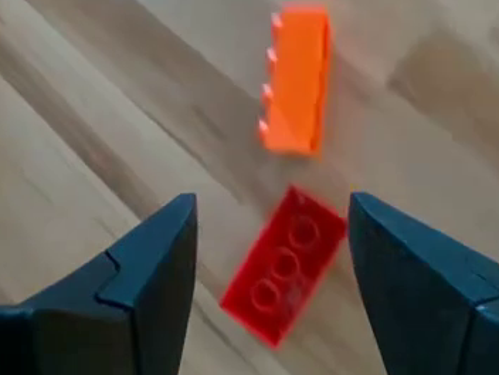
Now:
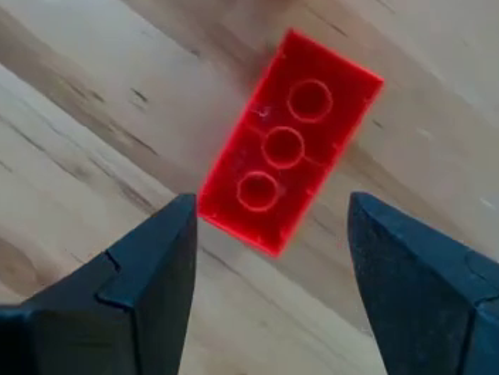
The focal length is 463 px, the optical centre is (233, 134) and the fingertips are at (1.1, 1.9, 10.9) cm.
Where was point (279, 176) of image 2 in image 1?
[281, 287]
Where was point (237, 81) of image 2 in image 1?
[262, 217]
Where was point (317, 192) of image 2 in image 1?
[307, 300]
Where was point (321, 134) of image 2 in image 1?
[310, 258]
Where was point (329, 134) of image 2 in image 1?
[316, 258]
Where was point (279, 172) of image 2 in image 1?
[281, 283]
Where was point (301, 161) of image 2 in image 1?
[296, 276]
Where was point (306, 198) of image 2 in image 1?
[299, 304]
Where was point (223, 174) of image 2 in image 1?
[241, 281]
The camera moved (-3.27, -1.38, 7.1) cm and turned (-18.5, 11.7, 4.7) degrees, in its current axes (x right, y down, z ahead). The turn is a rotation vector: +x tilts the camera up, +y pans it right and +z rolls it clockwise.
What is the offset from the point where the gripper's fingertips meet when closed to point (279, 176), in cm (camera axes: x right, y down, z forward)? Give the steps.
Same point in image 1: (281, 287)
Lens distortion: small
With the camera's turn undone = (281, 287) rotated by (18.5, -11.7, -4.7) degrees = (191, 131)
Disparity in x = 191 - 279 = -88 px
Pixels from centre = 191 - 233 = -42 px
Depth = (focal length * move right - pixels from centre * move ahead) / disparity = (463 * (-3.27) - (-42) * 7.1) / (-88) = (-1514.01 - (-298.2)) / (-88) = -1215.81 / (-88) = 13.8 cm
Right of the camera = (x - centre x) * depth / focal length = (279 - 233) * 13.8 / 463 = 1.4 cm
Down from the camera = (y - centre y) * depth / focal length = (176 - 134) * 13.8 / 463 = 1.3 cm
Offset = (right, down, depth) - fingertips = (1.4, 1.3, 13.8) - (1.1, 1.9, 10.9) = (0.3, -0.6, 2.9) cm
Between the fingers? no
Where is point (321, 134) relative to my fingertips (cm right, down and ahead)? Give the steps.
Same point in image 1: (310, 258)
Lens distortion: small
With the camera's turn undone = (310, 258) rotated by (18.5, -11.7, -4.7) degrees = (217, 102)
Disparity in x = 217 - 321 = -104 px
Pixels from centre = 217 - 233 = -16 px
Depth = (focal length * move right - pixels from centre * move ahead) / disparity = (463 * (-3.27) - (-16) * 7.1) / (-104) = (-1514.01 - (-113.6)) / (-104) = -1400.41 / (-104) = 13.5 cm
Right of the camera = (x - centre x) * depth / focal length = (321 - 233) * 13.5 / 463 = 2.6 cm
Down from the camera = (y - centre y) * depth / focal length = (134 - 134) * 13.5 / 463 = 0.0 cm
Offset = (right, down, depth) - fingertips = (2.6, 0.0, 13.5) - (1.1, 1.9, 10.9) = (1.5, -1.9, 2.6) cm
Between the fingers? no
